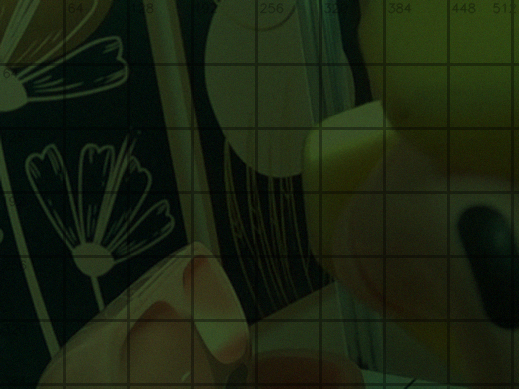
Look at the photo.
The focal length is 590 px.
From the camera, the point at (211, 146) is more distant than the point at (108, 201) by 10.4 centimetres.
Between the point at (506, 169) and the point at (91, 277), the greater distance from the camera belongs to the point at (91, 277).
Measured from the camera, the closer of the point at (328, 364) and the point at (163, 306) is the point at (163, 306).
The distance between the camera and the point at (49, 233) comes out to 51.2 centimetres.
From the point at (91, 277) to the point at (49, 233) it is 5.8 centimetres.
